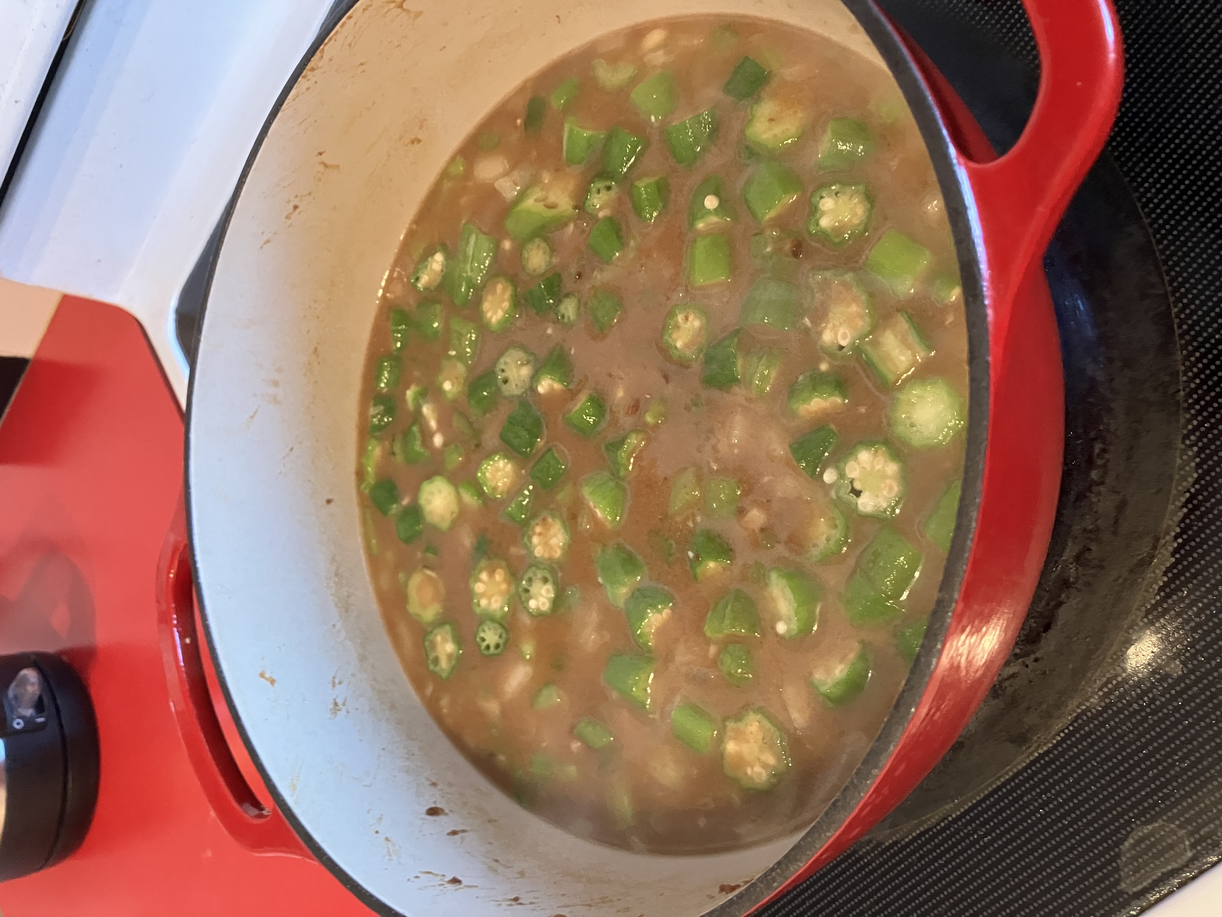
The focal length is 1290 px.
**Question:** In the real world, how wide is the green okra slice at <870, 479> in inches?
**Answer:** 0.8

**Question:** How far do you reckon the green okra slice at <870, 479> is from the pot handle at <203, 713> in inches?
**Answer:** 9.1

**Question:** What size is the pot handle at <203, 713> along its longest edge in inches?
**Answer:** 4.5

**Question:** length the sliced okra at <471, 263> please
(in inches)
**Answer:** 1.0

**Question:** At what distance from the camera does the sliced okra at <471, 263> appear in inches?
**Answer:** 17.1

